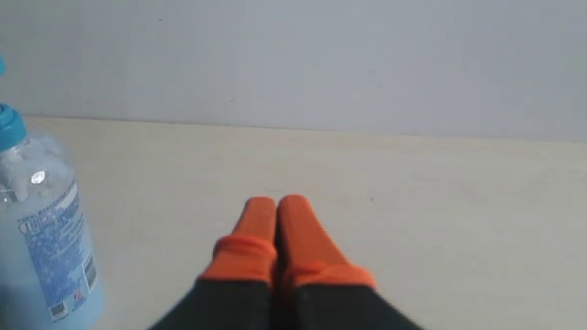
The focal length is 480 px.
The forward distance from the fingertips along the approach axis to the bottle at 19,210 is 200 millimetres.
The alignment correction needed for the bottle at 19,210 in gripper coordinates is 178 millimetres left and 123 millimetres down.
